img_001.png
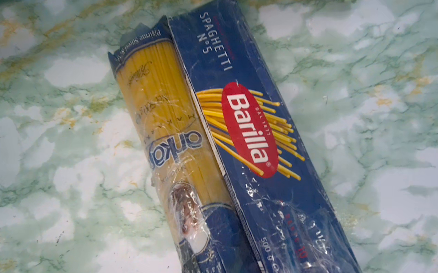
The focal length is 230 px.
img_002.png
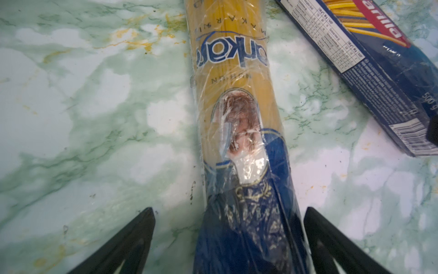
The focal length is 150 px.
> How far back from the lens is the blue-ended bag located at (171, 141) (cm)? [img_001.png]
20.4
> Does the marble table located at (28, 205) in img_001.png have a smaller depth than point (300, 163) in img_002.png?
No
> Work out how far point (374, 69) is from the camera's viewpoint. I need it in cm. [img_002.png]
14.0
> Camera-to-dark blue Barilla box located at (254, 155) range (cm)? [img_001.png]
17.5
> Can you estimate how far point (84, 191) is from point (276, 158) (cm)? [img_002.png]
12.2
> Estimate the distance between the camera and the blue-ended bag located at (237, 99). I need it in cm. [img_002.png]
9.8
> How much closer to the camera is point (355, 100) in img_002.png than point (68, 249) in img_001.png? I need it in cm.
6.5
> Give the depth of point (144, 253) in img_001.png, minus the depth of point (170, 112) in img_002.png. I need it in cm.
9.5
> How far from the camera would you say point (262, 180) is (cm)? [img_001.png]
16.8
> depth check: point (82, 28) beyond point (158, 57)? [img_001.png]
Yes
